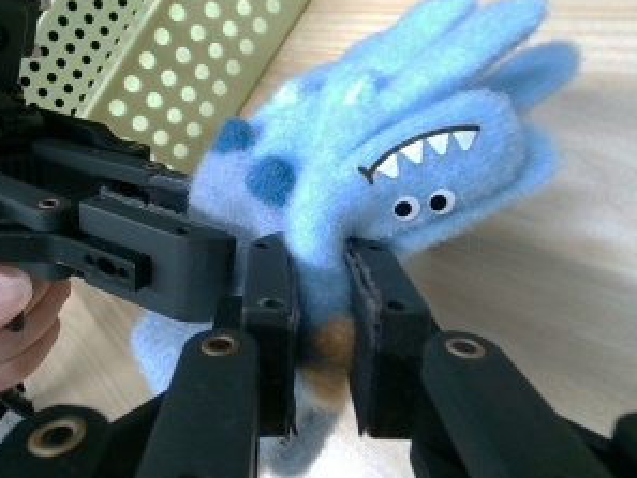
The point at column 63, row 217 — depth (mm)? Somewhere near 112 millimeters.
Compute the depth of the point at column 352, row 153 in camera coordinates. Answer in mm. About 91 millimeters from the camera.
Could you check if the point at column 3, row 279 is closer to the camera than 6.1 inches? yes
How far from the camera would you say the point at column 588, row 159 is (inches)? Estimated at 6.7 inches.
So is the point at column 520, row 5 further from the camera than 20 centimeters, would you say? no
